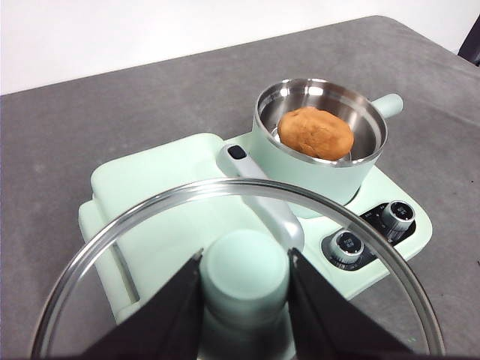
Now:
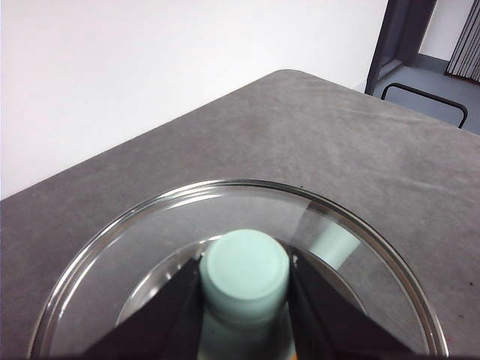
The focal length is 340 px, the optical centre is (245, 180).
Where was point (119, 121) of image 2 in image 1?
[245, 24]
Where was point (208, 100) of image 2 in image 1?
[310, 26]
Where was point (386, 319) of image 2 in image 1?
[401, 177]
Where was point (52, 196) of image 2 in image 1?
[196, 65]
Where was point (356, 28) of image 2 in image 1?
out of view
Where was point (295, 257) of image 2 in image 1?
on the gripper
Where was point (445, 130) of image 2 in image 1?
out of view
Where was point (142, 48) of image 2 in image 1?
out of view
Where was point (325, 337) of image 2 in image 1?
on the gripper
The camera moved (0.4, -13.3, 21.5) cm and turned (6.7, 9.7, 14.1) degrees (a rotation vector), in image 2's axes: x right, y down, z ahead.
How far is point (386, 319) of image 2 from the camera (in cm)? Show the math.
In image 1: (401, 177)
Lens distortion: small
Without the rotation = (401, 177) rotated by (-6.7, -9.7, -14.1) degrees = (336, 187)
Disparity in y = 187 − 319 = -132 px
Pixels from centre = 187 − 180 = 7 px
Depth = (focal length × move down − pixels from centre × move ahead) ÷ disparity = (340 × (-13.3) − 7 × 21.5) ÷ (-132) = (-4522 − 150.5) ÷ (-132) = -4672.5 ÷ (-132) = 35.4 cm
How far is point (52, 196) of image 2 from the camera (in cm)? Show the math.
In image 1: (196, 65)
Lens distortion: small
Without the rotation = (196, 65) rotated by (-6.7, -9.7, -14.1) degrees = (116, 126)
Disparity in y = 126 − 196 = -70 px
Pixels from centre = 126 − 180 = -54 px
Depth = (focal length × move down − pixels from centre × move ahead) ÷ disparity = (340 × (-13.3) − (-54) × 21.5) ÷ (-70) = (-4522 − (-1161)) ÷ (-70) = -3361 ÷ (-70) = 48.0 cm
